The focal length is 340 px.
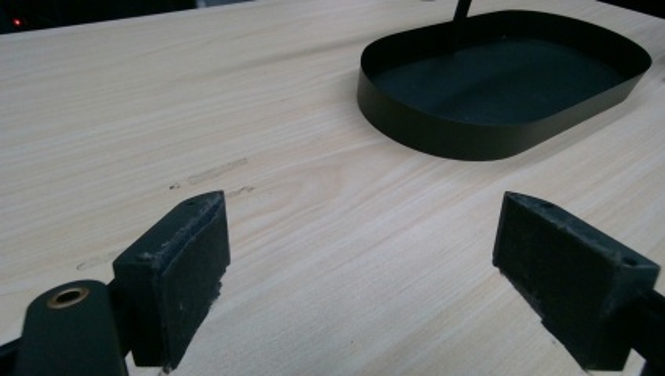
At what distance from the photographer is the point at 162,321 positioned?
6.4 cm

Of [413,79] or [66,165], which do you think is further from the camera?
[413,79]

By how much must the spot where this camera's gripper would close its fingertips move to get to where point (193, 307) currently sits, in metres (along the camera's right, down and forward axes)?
(-0.040, 0.019, -0.039)

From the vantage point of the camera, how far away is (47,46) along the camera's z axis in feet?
1.11

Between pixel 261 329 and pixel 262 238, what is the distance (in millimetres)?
50

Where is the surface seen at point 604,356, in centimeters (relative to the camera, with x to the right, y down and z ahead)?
(5.5, 3.4, 6.8)

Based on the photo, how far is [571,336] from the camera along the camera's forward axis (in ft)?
0.24

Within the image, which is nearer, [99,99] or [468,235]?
[468,235]

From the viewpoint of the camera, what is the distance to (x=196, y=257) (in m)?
0.07

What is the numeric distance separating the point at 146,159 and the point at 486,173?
231 mm

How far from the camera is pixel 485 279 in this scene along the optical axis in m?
0.17

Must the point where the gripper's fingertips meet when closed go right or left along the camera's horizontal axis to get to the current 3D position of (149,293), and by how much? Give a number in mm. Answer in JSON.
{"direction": "left", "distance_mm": 43}

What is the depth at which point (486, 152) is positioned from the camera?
237mm

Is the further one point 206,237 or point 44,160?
point 44,160

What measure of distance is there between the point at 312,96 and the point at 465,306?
0.672 ft

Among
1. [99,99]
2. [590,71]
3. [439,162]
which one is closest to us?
[439,162]

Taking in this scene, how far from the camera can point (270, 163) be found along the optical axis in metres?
0.23

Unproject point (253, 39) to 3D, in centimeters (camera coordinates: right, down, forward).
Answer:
(-8.7, -16.2, 37.0)

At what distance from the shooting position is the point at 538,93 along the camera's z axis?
0.31m

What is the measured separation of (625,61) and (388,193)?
0.32 metres

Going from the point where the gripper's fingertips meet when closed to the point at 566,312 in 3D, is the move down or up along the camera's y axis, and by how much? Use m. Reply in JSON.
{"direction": "down", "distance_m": 0.020}

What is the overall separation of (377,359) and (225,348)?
6.5 centimetres

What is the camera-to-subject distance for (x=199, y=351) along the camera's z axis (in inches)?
5.66

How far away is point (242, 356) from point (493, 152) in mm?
202

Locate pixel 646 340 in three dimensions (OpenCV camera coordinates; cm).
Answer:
(5.7, 2.8, 6.1)

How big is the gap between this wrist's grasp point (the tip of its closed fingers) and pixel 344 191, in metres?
0.10

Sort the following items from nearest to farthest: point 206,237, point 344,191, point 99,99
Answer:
point 206,237 → point 344,191 → point 99,99
